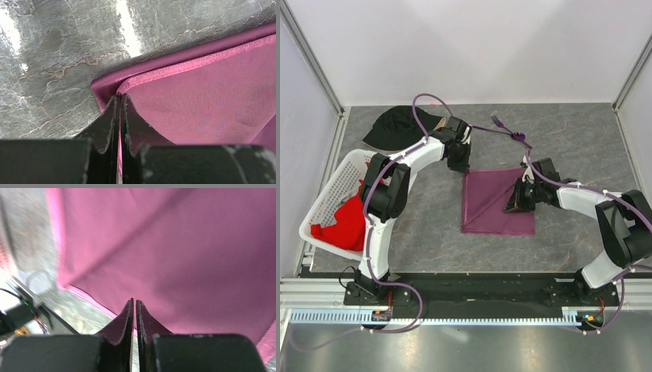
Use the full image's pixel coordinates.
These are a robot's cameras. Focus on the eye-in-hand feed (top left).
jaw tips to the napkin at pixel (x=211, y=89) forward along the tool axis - 2 cm
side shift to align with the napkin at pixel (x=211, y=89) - Right by 7 cm
